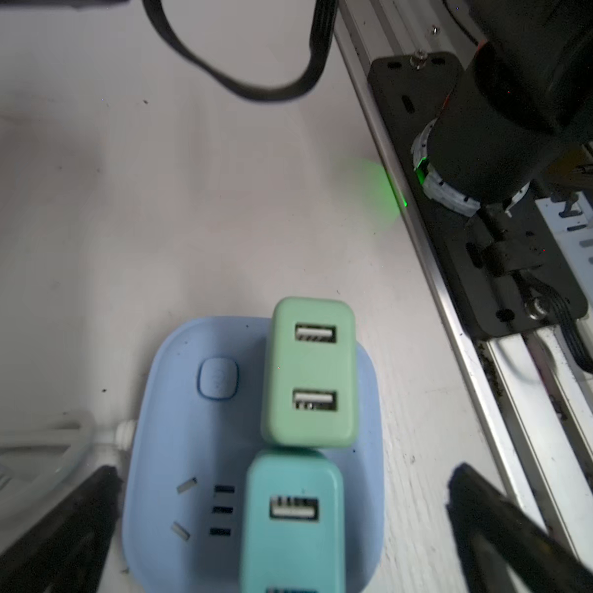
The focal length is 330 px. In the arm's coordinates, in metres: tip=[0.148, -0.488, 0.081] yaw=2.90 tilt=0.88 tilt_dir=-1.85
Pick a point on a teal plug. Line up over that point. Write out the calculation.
Teal plug: at (292, 536)
Spot straight below the gripper: (279, 482)
Gap right in the image ~ 0.003 m
Gap up in the image ~ -0.011 m
Image right, in the arm's axes = (cos(yaw), sin(yaw)) = (cos(2.90), sin(2.90)) = (-0.971, 0.239)
Image up, in the arm's axes = (-sin(yaw), cos(yaw)) = (-0.239, -0.971)
Move = gap right * image right + gap up * image up = 0.003 * (-0.971, 0.239) + (-0.011) * (-0.239, -0.971) = (0.000, 0.011) m
Goal = tip + move = (0.148, -0.488) + (0.000, 0.011) = (0.148, -0.477) m
Distance to move = sqrt(0.000**2 + 0.011**2) = 0.011 m
Already lined up (within 0.02 m)? 0.011 < 0.02, so yes
